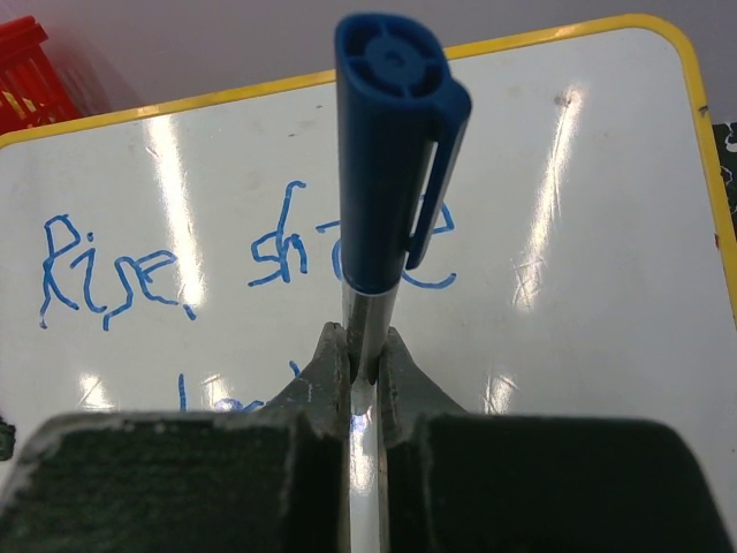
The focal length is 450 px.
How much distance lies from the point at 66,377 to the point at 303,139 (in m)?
0.158

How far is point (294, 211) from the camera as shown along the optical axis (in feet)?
0.659

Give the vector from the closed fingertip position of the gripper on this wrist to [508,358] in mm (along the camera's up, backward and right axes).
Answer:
(-11, -27, 55)

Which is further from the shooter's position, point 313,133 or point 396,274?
point 313,133

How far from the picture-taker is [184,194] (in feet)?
0.695

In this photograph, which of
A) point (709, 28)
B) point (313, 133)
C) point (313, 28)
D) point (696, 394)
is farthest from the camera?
point (313, 28)

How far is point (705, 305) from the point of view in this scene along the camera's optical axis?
165 millimetres

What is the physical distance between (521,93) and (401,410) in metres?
0.158

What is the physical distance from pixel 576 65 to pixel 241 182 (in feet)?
0.502

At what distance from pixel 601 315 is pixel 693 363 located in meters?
0.036

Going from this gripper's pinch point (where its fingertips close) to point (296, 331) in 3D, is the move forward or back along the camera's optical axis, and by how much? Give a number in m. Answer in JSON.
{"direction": "forward", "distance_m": 0.046}

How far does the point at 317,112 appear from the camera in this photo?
0.203m

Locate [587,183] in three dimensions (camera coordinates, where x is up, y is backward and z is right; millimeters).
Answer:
(39, -179, 86)

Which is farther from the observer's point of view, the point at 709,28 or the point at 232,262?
the point at 709,28

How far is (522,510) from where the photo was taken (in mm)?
31

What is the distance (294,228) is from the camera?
200 millimetres

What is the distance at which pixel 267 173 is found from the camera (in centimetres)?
20.5

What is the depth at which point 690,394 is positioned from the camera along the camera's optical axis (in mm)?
163

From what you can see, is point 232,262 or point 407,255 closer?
point 407,255

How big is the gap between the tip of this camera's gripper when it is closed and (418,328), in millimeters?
41

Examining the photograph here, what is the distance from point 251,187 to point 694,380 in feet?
0.641

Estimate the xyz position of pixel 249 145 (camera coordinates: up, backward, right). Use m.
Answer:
(0.063, -0.208, -0.057)

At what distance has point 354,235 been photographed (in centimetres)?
6.5

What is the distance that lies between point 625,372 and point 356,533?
124 millimetres

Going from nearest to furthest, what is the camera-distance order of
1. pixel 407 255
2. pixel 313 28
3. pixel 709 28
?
pixel 407 255 → pixel 709 28 → pixel 313 28

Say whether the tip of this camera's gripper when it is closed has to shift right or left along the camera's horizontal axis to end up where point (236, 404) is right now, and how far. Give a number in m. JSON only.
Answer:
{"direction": "left", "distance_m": 0.058}

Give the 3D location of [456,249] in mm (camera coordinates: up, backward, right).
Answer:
(13, -185, 34)
